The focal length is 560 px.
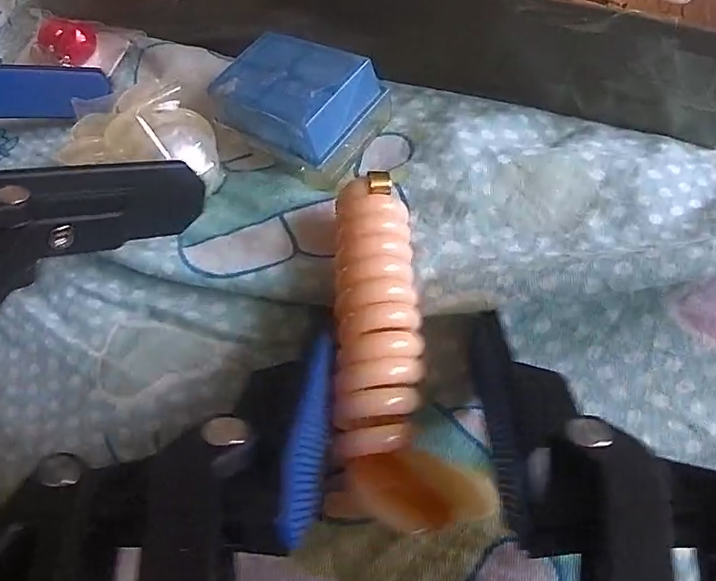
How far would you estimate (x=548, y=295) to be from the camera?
0.393ft

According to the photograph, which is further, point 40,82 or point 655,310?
point 40,82

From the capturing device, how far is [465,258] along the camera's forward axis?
126mm

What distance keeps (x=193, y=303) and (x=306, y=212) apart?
0.04m

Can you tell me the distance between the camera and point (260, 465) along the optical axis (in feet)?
0.27

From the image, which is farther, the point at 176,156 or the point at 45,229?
the point at 176,156

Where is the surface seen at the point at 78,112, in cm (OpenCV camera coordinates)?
(-10.2, -5.9, 17.5)

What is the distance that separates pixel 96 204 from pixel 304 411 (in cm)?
6.3

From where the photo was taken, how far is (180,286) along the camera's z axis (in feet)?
0.46

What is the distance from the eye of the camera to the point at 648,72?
0.13 metres

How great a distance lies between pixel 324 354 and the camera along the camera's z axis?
10.9 centimetres

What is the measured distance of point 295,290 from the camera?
132mm

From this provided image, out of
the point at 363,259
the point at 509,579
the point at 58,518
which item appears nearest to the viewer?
the point at 58,518

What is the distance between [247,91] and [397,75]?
52 millimetres

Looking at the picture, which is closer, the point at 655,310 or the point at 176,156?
the point at 655,310

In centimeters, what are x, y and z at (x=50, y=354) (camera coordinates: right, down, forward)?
(-8.2, 2.0, 13.3)

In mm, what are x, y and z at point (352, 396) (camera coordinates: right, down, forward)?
(-1, 20, 105)

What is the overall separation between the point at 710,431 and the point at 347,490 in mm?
75

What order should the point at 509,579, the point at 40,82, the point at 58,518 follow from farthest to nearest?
the point at 40,82 > the point at 509,579 > the point at 58,518

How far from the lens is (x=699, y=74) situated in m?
0.12

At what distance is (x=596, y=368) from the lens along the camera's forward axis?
0.367 ft

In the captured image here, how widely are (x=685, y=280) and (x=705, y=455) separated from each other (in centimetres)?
4.1

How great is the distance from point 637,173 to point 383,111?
7.6 centimetres
